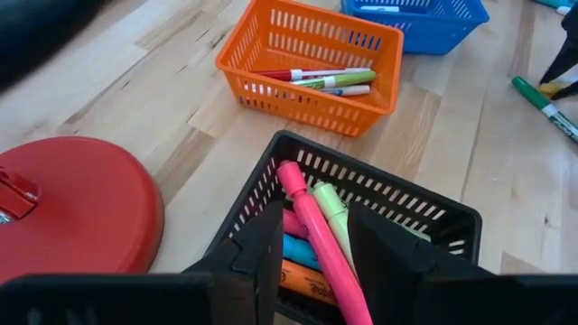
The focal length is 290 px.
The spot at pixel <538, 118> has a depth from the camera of 32.3 centimetres.
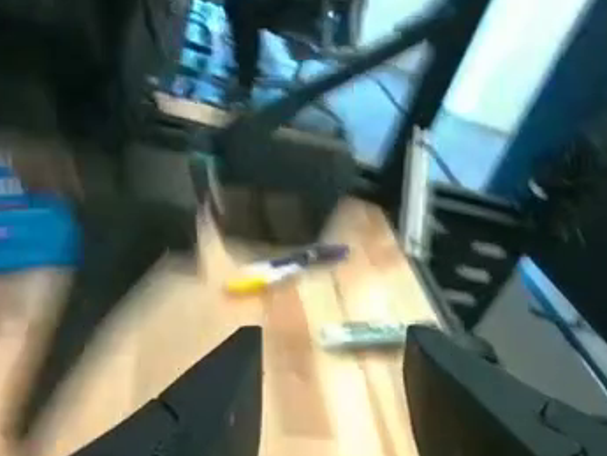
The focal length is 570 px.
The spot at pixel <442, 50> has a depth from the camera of 61.9 centimetres.
